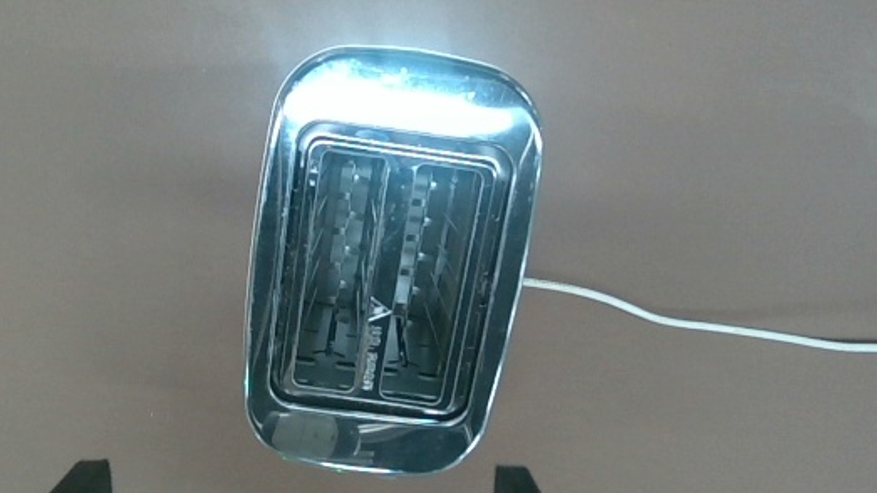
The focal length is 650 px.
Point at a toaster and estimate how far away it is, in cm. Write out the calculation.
Location: (389, 282)
Opposite edges: (355, 470), (419, 51)
Size in the image = √((419 − 355)² + (470 − 51)²) = 424 px
Real size ≈ 24.8 cm
Distance from the camera = focal length × real size / size in the image = 650 × 24.8 / 424 = 38.0 cm
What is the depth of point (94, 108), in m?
0.53
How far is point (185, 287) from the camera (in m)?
0.56
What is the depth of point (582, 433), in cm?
58.6
